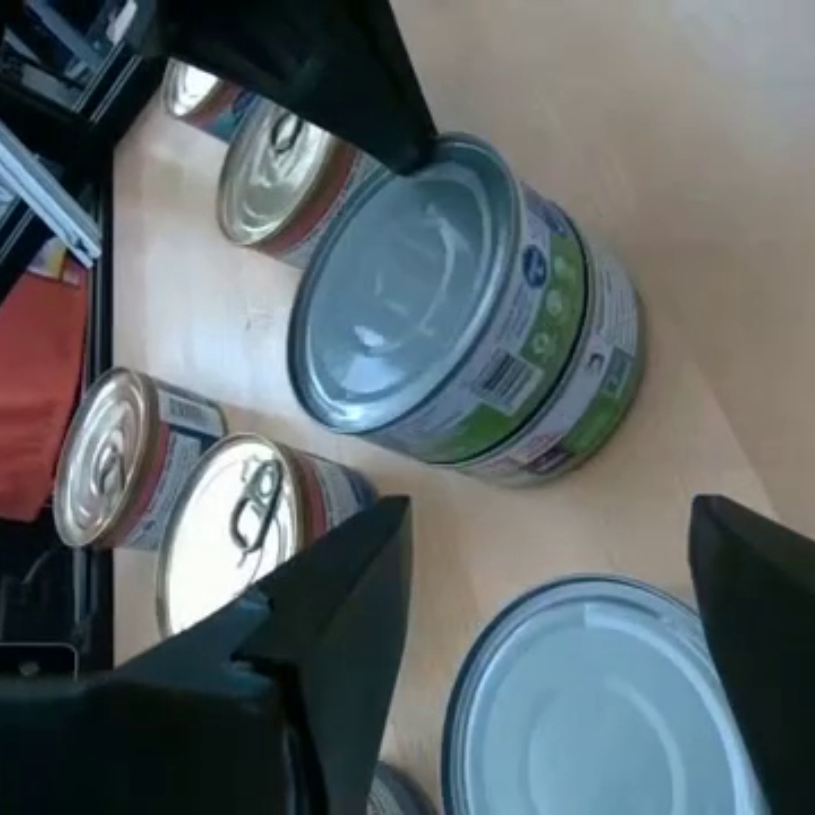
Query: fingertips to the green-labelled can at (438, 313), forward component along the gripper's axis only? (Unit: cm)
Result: about 8.6 centimeters
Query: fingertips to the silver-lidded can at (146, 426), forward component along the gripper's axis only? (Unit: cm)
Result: about 20.5 centimeters
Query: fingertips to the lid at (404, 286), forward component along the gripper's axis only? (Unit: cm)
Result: about 9.9 centimeters
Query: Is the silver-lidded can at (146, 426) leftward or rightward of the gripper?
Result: left
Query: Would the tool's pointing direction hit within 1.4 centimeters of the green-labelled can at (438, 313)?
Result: no
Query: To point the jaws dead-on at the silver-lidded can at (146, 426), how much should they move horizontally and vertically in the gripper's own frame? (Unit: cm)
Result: left 16.1 centimeters, then down 6.7 centimeters
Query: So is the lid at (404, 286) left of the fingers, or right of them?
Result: left
